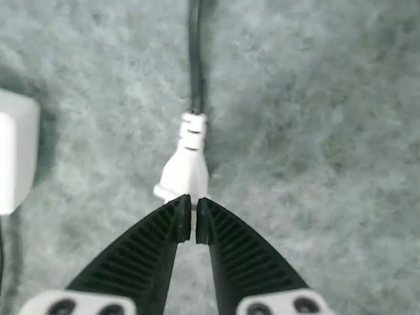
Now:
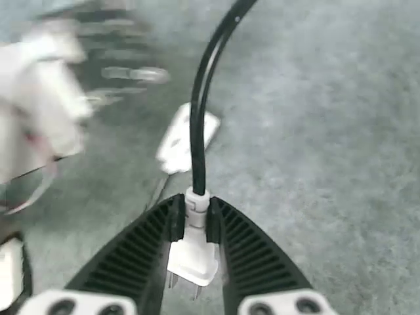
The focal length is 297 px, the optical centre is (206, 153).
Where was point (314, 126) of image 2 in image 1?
[229, 97]
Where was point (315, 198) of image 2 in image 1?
[264, 215]
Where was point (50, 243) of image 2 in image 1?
out of view
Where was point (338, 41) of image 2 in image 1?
out of view
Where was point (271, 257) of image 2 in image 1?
on the gripper
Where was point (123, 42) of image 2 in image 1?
out of view
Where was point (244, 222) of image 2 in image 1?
on the gripper
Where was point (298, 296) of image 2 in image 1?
on the gripper
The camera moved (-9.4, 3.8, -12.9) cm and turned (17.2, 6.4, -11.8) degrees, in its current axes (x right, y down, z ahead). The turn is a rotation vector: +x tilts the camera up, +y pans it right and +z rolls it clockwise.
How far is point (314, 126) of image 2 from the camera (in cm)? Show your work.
In image 1: (229, 97)
Lens distortion: small
Without the rotation = (229, 97) rotated by (-17.2, -6.4, 11.8) degrees = (197, 189)
Disparity in x = 197 - 314 = -117 px
Pixels from centre = 197 - 206 = -9 px
Depth = (focal length * move right - pixels from centre * move ahead) / disparity = (297 * (-9.4) - (-9) * (-12.9)) / (-117) = (-2791.8 - 116.1) / (-117) = -2907.9 / (-117) = 24.9 cm
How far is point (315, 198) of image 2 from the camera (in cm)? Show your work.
In image 1: (264, 215)
Lens distortion: small
Without the rotation = (264, 215) rotated by (-17.2, -6.4, 11.8) degrees = (210, 324)
Disparity in y = 324 - 198 = 126 px
Pixels from centre = 324 - 153 = 171 px
Depth = (focal length * move down - pixels from centre * move ahead) / disparity = (297 * 3.8 - 171 * (-12.9)) / 126 = (1128.6 - (-2205.9)) / 126 = 3334.5 / 126 = 26.5 cm
